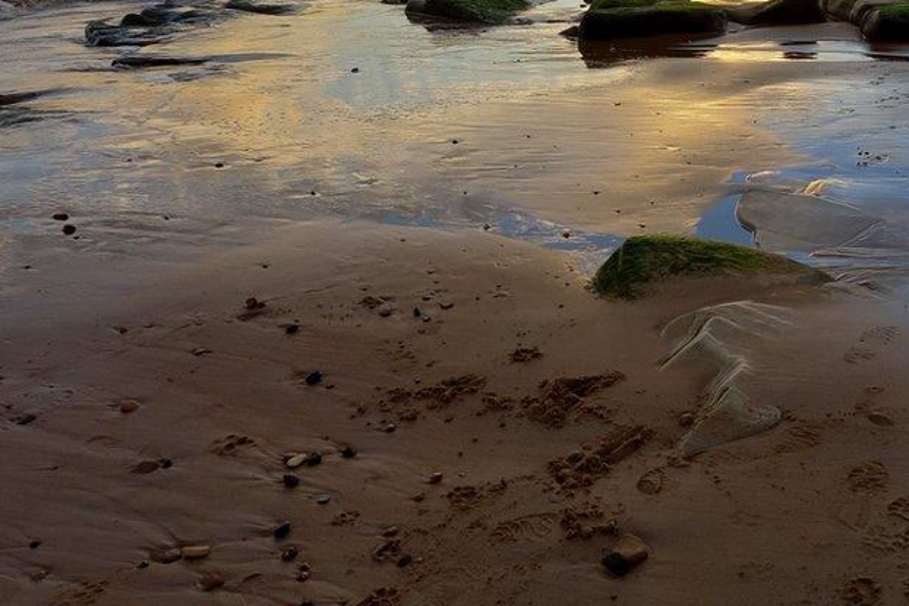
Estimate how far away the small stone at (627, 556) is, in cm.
319.3
